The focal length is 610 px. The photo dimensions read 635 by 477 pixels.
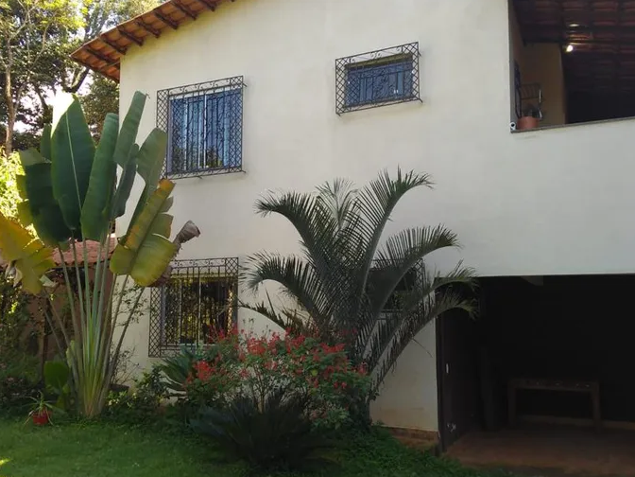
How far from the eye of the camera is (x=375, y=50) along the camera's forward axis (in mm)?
8452

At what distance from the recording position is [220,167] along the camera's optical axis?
30.4 feet

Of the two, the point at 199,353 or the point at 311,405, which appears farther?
the point at 199,353

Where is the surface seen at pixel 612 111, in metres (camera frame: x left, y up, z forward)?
(-5.69, 2.45, 11.99)

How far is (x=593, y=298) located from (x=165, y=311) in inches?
275

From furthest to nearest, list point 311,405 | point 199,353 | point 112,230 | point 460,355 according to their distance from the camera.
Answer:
1. point 112,230
2. point 460,355
3. point 199,353
4. point 311,405

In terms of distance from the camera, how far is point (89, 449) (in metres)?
6.72

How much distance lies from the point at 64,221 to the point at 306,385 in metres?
4.13

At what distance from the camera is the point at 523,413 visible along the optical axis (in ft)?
34.6

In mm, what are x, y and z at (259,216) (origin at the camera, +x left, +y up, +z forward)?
(853, 323, 8848)

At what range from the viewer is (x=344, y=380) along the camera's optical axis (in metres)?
6.07

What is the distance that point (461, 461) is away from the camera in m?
7.38

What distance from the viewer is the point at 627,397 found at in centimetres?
988

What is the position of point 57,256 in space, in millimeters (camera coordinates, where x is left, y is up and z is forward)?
(4025, -271, 9207)

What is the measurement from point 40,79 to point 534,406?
19.5 m

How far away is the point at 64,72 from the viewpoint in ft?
71.7

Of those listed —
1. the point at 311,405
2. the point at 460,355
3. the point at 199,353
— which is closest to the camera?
the point at 311,405

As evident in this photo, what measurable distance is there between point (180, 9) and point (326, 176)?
3744 mm

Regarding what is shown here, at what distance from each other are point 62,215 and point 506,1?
20.5 feet

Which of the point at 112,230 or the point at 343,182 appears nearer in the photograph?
the point at 343,182

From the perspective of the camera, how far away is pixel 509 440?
28.7ft

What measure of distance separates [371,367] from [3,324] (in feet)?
20.8

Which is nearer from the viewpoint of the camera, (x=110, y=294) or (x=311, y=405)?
(x=311, y=405)
